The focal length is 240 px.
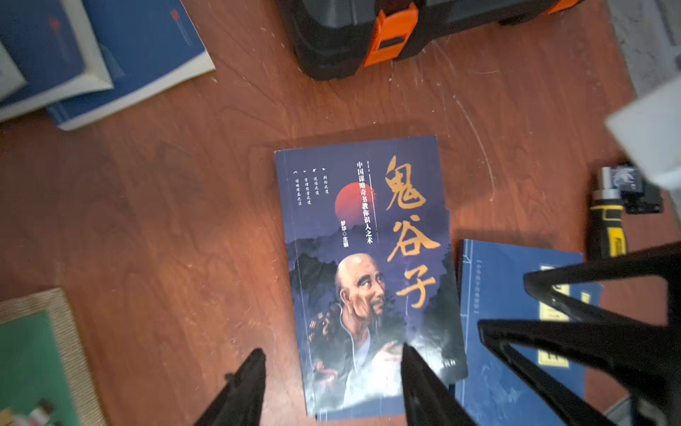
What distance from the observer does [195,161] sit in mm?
209

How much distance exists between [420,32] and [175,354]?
321 mm

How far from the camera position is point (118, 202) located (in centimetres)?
19.8

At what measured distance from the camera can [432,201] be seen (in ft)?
0.73

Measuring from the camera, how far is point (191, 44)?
199 mm

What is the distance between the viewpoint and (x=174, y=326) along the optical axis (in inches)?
7.91

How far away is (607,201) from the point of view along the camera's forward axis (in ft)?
0.89

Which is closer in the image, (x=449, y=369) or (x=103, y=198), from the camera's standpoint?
(x=103, y=198)

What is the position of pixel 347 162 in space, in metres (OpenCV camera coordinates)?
(0.010, -0.045, 0.212)

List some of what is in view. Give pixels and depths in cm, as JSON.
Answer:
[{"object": "navy cover", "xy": [519, 334], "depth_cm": 12.6}]

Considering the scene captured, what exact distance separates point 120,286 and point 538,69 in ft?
1.56

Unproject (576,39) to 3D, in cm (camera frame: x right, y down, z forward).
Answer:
(29.4, -20.5, 29.2)

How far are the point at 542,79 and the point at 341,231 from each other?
0.30 metres

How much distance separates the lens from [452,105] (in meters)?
0.26

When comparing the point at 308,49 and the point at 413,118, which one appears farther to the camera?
the point at 413,118

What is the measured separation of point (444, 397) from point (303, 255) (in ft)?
0.50

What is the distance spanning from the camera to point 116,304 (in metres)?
0.19
